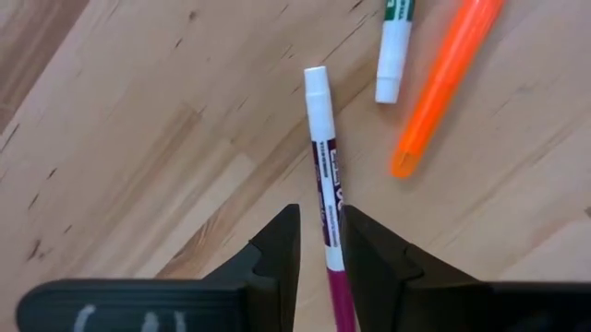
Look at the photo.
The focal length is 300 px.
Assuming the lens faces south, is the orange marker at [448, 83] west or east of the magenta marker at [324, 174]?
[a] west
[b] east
a
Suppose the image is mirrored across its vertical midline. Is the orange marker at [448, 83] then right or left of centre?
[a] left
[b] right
a
